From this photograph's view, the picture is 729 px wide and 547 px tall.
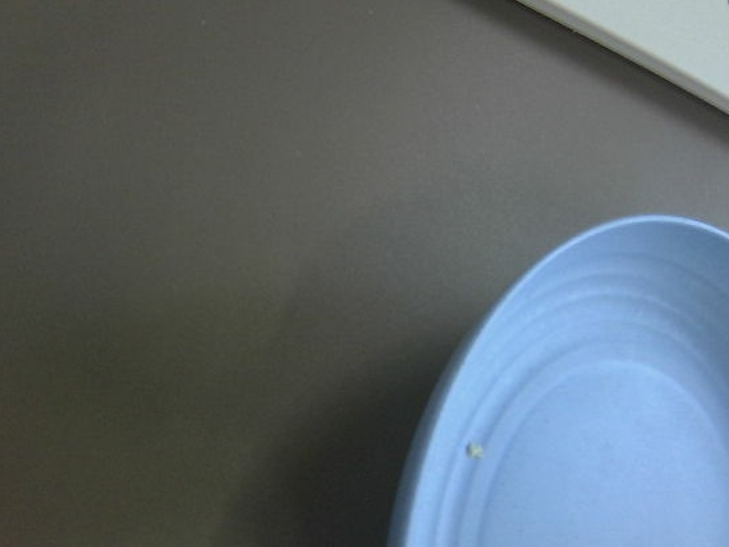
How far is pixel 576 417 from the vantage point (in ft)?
0.694

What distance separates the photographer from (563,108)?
0.905 ft

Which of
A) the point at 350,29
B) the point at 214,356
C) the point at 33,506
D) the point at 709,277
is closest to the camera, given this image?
the point at 33,506

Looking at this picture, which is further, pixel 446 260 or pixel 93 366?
pixel 446 260

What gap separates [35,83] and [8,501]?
0.431ft

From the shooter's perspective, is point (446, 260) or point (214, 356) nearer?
point (214, 356)

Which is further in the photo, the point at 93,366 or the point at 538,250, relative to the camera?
the point at 538,250

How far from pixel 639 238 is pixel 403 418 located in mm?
97

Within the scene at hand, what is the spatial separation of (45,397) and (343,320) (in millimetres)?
96

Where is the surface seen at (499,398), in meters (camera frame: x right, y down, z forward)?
(0.042, 0.039, 0.196)

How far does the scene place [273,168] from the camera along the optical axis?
0.222m

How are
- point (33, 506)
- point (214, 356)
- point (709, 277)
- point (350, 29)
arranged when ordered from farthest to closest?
1. point (350, 29)
2. point (709, 277)
3. point (214, 356)
4. point (33, 506)

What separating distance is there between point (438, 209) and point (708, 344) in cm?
11.0

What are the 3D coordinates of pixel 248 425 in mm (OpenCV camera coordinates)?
(-37, 48, 195)

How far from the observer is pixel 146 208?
8.00 inches

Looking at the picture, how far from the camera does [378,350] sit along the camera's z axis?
0.216m

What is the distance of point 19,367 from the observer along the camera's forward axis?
17.8cm

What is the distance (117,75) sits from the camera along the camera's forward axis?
212 millimetres

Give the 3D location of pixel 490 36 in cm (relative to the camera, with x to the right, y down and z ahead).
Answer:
(5.5, -10.3, 27.3)

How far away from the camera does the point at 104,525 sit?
17.4 centimetres

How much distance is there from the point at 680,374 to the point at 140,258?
196 mm

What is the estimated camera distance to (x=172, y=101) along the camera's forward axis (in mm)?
216

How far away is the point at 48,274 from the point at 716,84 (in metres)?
0.314
